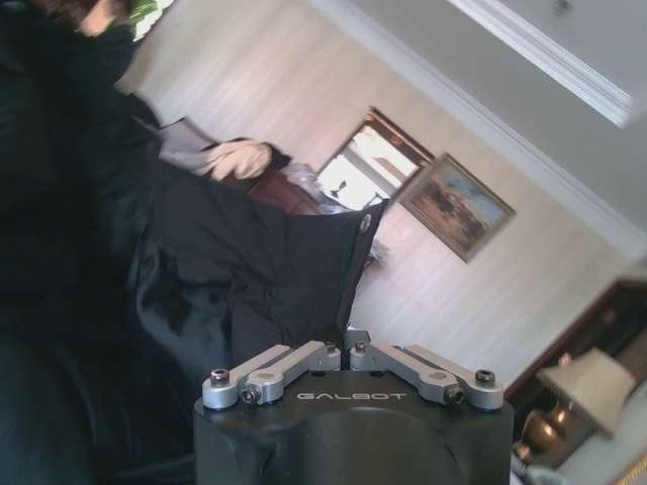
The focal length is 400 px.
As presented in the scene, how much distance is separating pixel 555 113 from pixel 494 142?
2.308 feet

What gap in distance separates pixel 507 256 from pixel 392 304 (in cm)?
109.5

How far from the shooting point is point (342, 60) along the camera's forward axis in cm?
380.1

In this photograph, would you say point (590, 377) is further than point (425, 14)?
No

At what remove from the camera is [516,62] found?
2684 mm

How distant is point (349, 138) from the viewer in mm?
3696

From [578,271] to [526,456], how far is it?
6.202 feet

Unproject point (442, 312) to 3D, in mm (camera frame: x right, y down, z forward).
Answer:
(1105, 604, 3539)

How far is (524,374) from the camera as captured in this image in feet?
10.967

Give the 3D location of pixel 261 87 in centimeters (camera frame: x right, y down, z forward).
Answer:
(-57.1, -157.3, 392.5)

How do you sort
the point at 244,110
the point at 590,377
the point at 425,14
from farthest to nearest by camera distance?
the point at 244,110, the point at 425,14, the point at 590,377

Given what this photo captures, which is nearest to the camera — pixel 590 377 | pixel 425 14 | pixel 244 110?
pixel 590 377

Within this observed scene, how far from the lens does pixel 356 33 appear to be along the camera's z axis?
149.24 inches

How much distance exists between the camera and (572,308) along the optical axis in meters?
3.355

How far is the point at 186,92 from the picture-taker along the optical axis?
405.7cm

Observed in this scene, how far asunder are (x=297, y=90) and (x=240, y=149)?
1.148 metres

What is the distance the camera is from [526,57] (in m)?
2.568

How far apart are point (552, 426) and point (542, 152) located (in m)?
2.313

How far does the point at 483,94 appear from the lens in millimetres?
3343

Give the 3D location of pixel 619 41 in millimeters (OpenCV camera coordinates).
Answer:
(1627, -1104, 2129)

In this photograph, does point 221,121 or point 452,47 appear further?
point 221,121

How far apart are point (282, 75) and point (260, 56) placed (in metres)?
0.318
